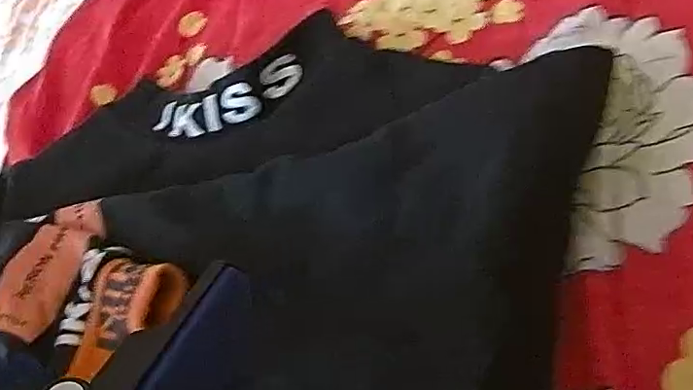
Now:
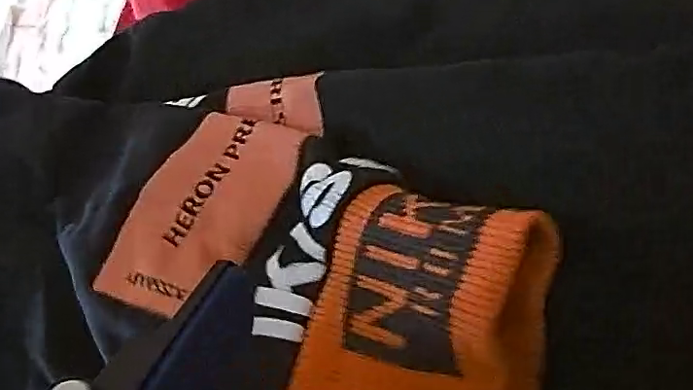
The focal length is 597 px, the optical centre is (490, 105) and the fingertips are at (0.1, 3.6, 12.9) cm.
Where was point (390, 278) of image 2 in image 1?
[113, 304]
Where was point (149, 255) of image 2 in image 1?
[8, 304]
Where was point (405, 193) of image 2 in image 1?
[127, 261]
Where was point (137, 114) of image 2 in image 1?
[7, 227]
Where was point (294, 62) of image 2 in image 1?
[92, 192]
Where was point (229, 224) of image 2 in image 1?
[51, 287]
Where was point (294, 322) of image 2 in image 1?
[76, 335]
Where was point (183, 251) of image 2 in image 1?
[27, 302]
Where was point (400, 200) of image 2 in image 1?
[122, 265]
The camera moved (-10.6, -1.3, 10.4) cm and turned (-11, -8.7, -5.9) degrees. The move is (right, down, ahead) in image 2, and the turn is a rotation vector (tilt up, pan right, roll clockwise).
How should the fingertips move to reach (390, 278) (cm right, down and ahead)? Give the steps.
In image 1: (113, 304)
Lens distortion: too large to triangulate
Depth by eye ≈ 13.1 cm
Right of the camera = (x − centre x) × depth / focal length = (390 − 490) × 13.1 / 597 = -2.2 cm
Down from the camera = (y − centre y) × depth / focal length = (278 − 105) × 13.1 / 597 = 3.8 cm
Offset = (right, down, depth) − fingertips = (-2.2, 3.8, 13.1) − (0.1, 3.6, 12.9) = (-2.3, 0.2, 0.2) cm
If I closed now, would that point be between the fingertips? maybe
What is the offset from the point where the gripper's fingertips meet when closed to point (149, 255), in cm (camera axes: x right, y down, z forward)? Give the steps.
In image 1: (8, 304)
Lens distortion: too large to triangulate
Depth by eye ≈ 14.7 cm
Right of the camera ≈ -9.8 cm
Down from the camera ≈ 4.3 cm
Offset = (right, down, depth) − fingertips = (-9.8, 4.3, 14.7) − (0.1, 3.6, 12.9) = (-9.9, 0.7, 1.8) cm
If I closed now, would that point be between the fingertips? no
